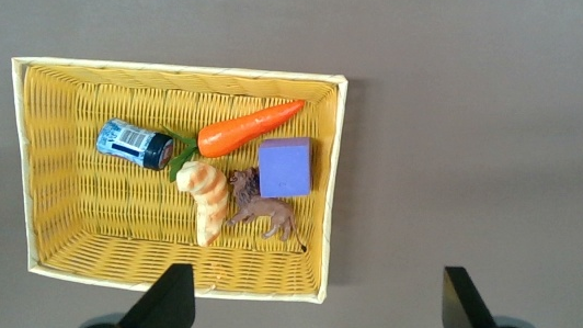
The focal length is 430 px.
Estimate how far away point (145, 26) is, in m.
0.544
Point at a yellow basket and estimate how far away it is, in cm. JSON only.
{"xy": [109, 221], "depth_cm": 59.0}
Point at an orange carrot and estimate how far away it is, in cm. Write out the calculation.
Location: (220, 138)
Endpoints: (199, 146), (296, 113)
Size in pixels = sqrt((296 - 199)**2 + (146 - 113)**2) = 102 px
Physical size ~ 12.8 cm
Depth = focal length * physical size / size in pixels = 430 * 12.8 / 102 = 54.0 cm
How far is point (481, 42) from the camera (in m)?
0.543
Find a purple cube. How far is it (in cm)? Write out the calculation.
Location: (284, 157)
Endpoints: (284, 139), (285, 197)
Size in pixels = sqrt((285 - 284)**2 + (197 - 139)**2) = 58 px
Physical size ~ 7.1 cm
Depth = focal length * physical size / size in pixels = 430 * 7.1 / 58 = 52.6 cm
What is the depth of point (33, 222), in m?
0.527
